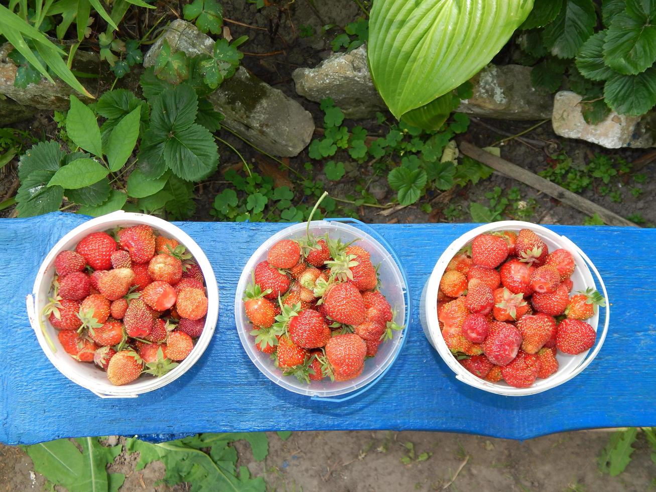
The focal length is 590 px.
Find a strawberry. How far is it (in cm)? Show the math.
Location: (344, 303)
Edge pixels: (329, 287), (361, 322)
Span in the image = √((361 − 329)² + (322 − 287)²) = 47 px
Physical span ≈ 2.8 cm
Depth = focal length × physical span / span in the image = 590 × 2.8 / 47 = 35.1 cm
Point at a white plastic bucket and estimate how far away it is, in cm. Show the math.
Location: (90, 369)
Edge pixels: (63, 374), (180, 229)
Span in the image = √((180 − 63)² + (374 − 229)²) = 186 px
Physical span ≈ 12.1 cm
Depth = focal length × physical span / span in the image = 590 × 12.1 / 186 = 38.4 cm
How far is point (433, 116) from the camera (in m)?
0.550
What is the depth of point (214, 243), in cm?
45.0
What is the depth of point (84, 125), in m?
0.450
